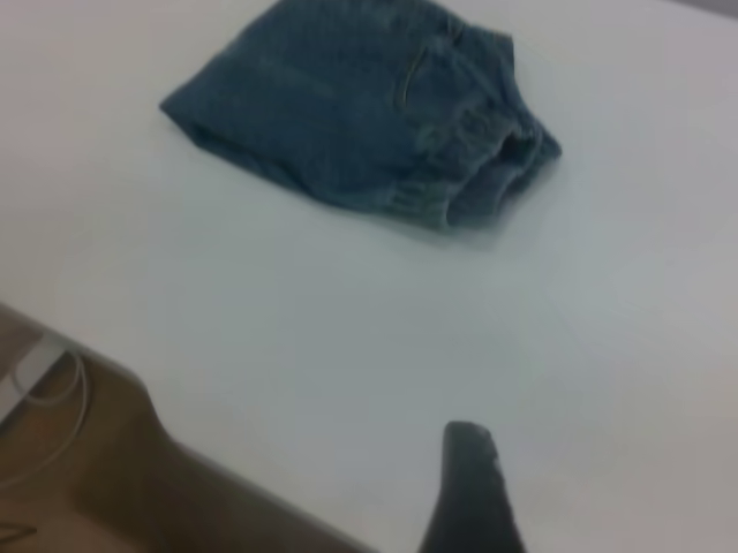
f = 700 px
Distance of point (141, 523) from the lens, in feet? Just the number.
4.1
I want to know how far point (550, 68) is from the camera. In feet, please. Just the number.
2.1
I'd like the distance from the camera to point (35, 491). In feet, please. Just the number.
4.2
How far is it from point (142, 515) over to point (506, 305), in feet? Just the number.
3.3
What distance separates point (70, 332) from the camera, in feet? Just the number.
1.5
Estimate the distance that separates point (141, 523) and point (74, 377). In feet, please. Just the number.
1.1
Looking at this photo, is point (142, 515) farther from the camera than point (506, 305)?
yep
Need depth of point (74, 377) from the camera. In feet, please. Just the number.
4.6
